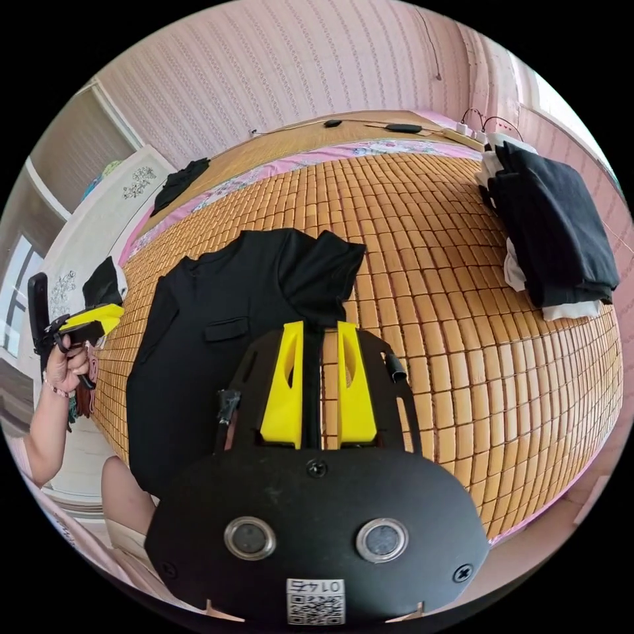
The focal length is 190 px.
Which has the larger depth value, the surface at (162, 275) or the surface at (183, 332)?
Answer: surface at (162, 275)
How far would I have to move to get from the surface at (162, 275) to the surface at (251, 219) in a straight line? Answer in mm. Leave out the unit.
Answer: 288
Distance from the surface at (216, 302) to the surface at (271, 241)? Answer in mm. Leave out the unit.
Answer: 136
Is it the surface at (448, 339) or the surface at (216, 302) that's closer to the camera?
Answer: surface at (448, 339)
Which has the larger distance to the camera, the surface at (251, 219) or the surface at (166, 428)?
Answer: surface at (251, 219)
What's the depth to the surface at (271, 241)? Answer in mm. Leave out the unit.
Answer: 286
